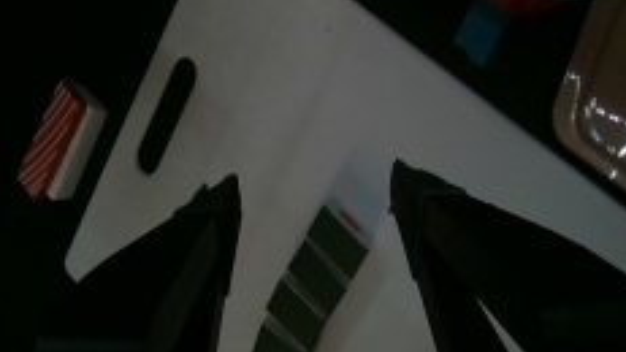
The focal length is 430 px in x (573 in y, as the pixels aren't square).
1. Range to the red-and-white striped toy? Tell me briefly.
Close to 0.360 metres.
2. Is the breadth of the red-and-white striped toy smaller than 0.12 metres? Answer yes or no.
Yes.
